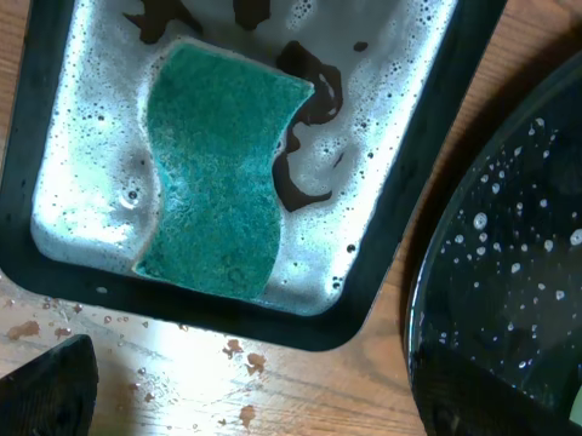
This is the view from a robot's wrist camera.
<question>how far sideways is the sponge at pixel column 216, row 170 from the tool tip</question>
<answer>Left 1.8 cm.</answer>
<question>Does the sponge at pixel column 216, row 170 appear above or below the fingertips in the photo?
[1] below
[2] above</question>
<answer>2</answer>
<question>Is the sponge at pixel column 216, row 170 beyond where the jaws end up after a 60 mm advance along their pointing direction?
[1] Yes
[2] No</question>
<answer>1</answer>
